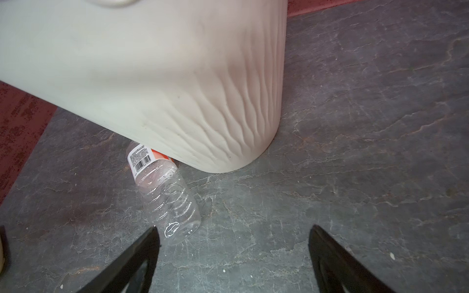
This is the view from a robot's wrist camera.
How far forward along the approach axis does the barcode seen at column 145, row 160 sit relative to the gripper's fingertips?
16.5 centimeters
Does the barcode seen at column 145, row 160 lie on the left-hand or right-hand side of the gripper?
left
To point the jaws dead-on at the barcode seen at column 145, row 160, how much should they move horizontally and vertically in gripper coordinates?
13.6 centimeters to the left; 5.6 centimeters down
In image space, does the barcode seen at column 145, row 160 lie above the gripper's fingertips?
yes
